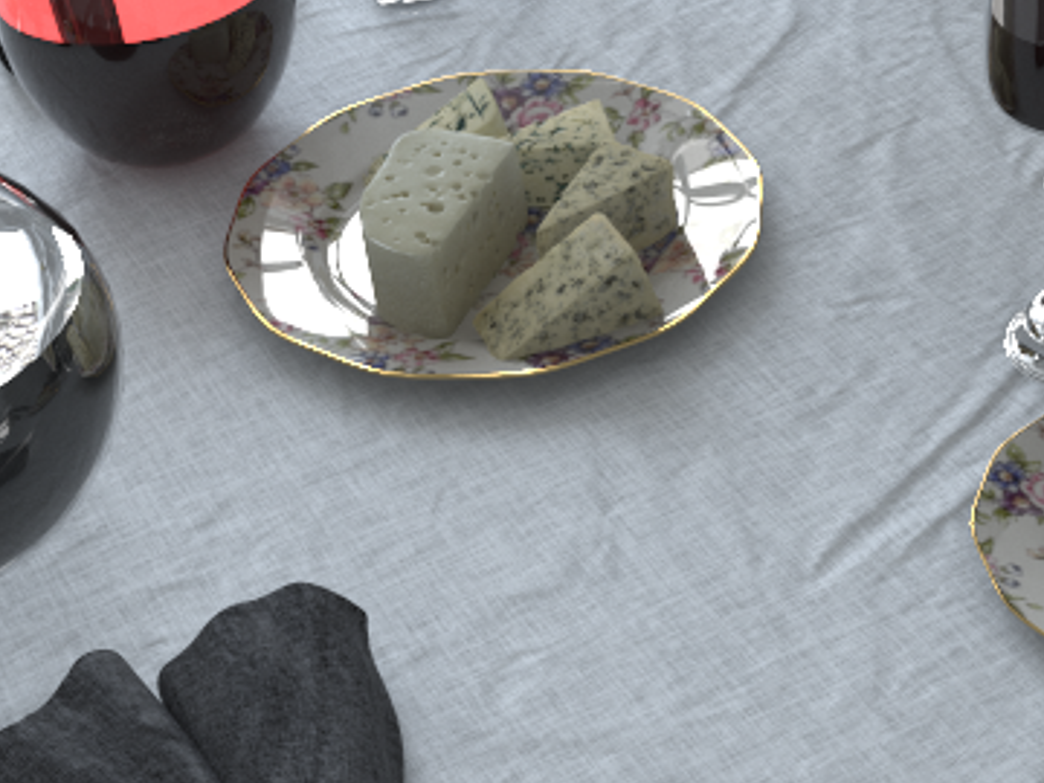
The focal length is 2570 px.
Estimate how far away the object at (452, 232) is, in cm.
118.3
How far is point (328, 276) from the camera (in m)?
1.20
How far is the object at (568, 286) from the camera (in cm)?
112.6
